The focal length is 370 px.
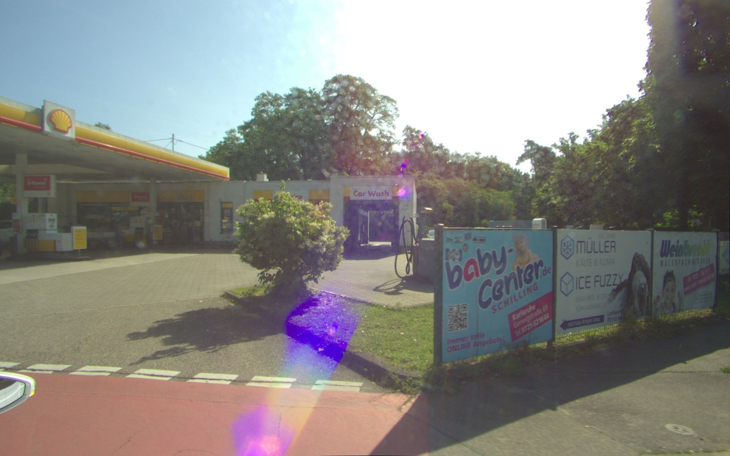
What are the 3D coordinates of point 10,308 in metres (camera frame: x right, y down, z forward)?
(-7.73, 1.55, 8.14)

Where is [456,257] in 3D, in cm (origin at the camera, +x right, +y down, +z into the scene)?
(100, 23, 410)

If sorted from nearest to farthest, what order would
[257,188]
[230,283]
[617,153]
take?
1. [230,283]
2. [617,153]
3. [257,188]

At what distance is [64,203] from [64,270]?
1898cm

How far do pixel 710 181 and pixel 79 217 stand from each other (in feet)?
121

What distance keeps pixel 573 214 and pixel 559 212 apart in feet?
4.16

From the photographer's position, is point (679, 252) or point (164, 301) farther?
point (164, 301)

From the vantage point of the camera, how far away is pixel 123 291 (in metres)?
10.2

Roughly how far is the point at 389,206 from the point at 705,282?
19.3 m

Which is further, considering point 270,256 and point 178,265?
point 178,265

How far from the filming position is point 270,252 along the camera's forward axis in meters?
7.20

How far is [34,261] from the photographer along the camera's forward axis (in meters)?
16.0

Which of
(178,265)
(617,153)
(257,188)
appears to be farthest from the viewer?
(257,188)

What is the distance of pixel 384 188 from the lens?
22.9 metres

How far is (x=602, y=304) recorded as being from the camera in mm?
5413

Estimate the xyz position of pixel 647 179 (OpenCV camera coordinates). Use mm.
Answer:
(9883, -1850, 13070)

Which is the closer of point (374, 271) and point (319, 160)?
point (374, 271)

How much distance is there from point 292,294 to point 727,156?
13172 mm

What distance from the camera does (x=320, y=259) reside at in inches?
296

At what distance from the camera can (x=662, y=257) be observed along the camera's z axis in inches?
245

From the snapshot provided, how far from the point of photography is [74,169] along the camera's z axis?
79.6 feet

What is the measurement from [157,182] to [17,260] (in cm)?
1123

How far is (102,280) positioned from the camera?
11829 millimetres
